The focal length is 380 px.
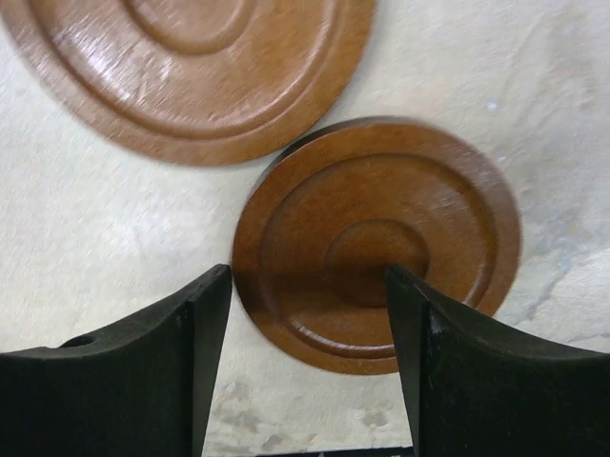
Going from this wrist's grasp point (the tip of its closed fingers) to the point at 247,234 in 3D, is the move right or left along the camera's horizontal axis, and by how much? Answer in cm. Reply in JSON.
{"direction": "left", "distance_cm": 2.3}

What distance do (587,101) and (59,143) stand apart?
0.614 feet

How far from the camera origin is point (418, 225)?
0.141 m

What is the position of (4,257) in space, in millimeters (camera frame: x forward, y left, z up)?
(151, 126, -10)

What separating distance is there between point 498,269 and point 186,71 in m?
0.134

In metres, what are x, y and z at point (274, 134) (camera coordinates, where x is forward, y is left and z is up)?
(0.124, 0.012, 0.033)

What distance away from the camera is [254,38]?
11.4 cm

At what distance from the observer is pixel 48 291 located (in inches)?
6.25

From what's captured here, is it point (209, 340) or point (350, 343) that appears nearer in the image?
point (209, 340)

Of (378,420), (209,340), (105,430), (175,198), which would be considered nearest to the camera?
(105,430)

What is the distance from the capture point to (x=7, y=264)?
0.153m

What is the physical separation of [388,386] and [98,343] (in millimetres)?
148

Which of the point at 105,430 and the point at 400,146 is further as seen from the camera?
the point at 400,146

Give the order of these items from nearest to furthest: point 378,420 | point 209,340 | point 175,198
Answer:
point 209,340 → point 175,198 → point 378,420

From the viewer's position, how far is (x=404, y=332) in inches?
4.86

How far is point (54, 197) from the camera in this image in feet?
0.463

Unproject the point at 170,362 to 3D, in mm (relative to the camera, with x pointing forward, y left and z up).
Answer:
(86, 32, -30)

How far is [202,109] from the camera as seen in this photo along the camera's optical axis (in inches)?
4.77

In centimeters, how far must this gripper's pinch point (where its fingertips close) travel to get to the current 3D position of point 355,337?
3.8

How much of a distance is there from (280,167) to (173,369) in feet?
0.238

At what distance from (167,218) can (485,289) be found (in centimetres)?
13.0

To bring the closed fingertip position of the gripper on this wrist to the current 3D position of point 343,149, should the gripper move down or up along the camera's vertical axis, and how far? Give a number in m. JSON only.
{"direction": "up", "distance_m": 0.044}

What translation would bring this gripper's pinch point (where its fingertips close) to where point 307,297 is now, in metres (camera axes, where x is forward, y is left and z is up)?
(0.004, 0.000, -0.010)

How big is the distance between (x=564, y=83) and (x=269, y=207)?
0.111m

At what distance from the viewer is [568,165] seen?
13.9 cm

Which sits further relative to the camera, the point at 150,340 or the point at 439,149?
the point at 439,149

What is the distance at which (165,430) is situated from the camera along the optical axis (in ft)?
0.272
